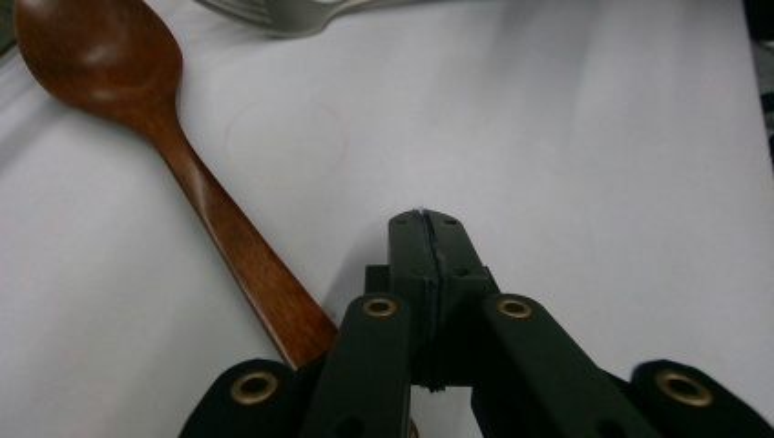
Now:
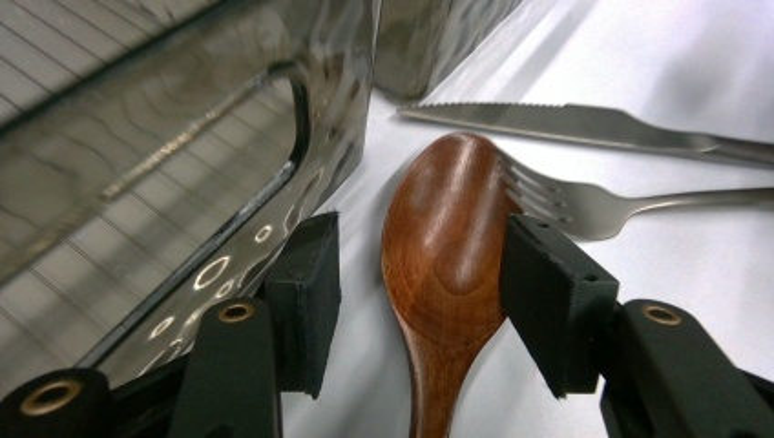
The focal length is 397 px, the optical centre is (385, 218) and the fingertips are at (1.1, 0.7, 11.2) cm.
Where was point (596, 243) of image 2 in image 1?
[305, 39]
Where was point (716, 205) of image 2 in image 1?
[414, 0]
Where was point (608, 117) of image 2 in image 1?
out of view
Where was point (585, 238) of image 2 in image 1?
[291, 34]
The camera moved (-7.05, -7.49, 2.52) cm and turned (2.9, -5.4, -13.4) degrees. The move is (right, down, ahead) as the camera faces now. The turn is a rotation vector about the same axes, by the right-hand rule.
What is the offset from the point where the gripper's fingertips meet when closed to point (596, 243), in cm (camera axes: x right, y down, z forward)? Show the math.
Match in image 1: (305, 39)
Lens distortion: small
Corrected for the turn = (305, 39) rotated by (-2.9, 5.4, 13.4) degrees = (384, 55)
Disparity in x = 384 - 596 = -212 px
Pixels from centre = 384 - 385 = -1 px
Depth = (focal length · move right - pixels from centre · move ahead) / disparity = (397 · (-7.05) - (-1) · 2.52) / (-212) = (-2798.85 - (-2.52)) / (-212) = -2796.33 / (-212) = 13.2 cm
Right of the camera = (x - centre x) · depth / focal length = (596 - 385) · 13.2 / 397 = 7.0 cm
Down from the camera = (y - centre y) · depth / focal length = (243 - 218) · 13.2 / 397 = 0.8 cm
From the fingertips = (right, down, depth) - fingertips = (7.0, 0.8, 13.2) - (1.1, 0.7, 11.2) = (5.9, 0.1, 2.0) cm
Is that point where the fingertips would close? no
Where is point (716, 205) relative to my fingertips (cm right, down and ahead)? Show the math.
Match in image 1: (414, 0)
Lens distortion: small
Corrected for the turn = (414, 0) rotated by (-2.9, 5.4, 13.4) degrees = (498, 39)
Disparity in x = 498 - 716 = -218 px
Pixels from centre = 498 - 385 = 113 px
Depth = (focal length · move right - pixels from centre · move ahead) / disparity = (397 · (-7.05) - 113 · 2.52) / (-218) = (-2798.85 - 284.76) / (-218) = -3083.61 / (-218) = 14.1 cm
Right of the camera = (x - centre x) · depth / focal length = (716 - 385) · 14.1 / 397 = 11.8 cm
Down from the camera = (y - centre y) · depth / focal length = (205 - 218) · 14.1 / 397 = -0.5 cm
From the fingertips = (right, down, depth) - fingertips = (11.8, -0.5, 14.1) - (1.1, 0.7, 11.2) = (10.7, -1.2, 2.9) cm
Is that point where the fingertips would close? no
